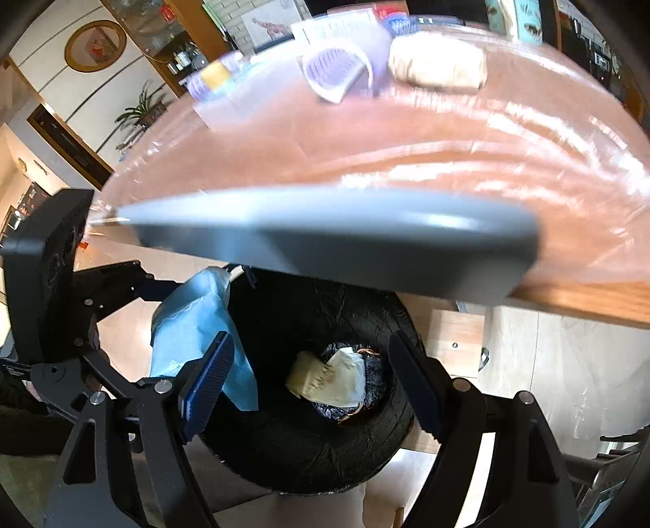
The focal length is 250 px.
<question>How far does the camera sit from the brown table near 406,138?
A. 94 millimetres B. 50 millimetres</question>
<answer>A</answer>
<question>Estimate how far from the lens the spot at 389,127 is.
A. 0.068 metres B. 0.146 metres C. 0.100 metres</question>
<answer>C</answer>
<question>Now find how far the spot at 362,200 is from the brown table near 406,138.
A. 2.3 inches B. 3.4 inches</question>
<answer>A</answer>
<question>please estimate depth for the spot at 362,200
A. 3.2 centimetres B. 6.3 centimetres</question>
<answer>B</answer>
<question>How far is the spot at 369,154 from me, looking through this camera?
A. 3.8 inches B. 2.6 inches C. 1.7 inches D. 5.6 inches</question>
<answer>A</answer>
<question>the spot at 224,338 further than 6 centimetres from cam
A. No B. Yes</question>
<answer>B</answer>
